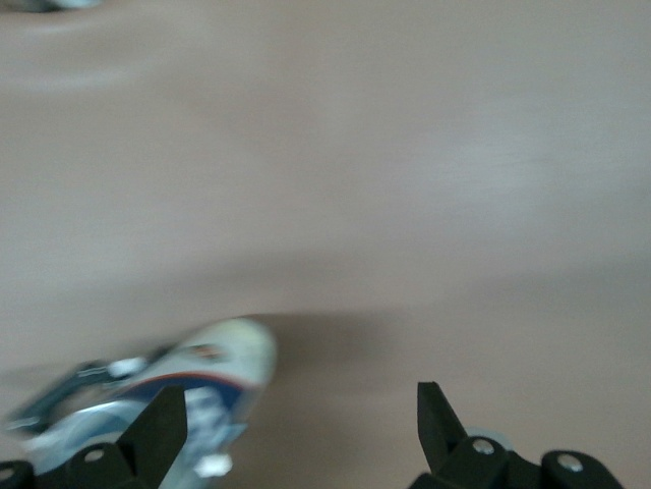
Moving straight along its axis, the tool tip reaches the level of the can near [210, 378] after 10cm.
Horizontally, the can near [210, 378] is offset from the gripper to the left.
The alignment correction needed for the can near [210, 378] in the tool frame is 7cm to the left and 4cm down.
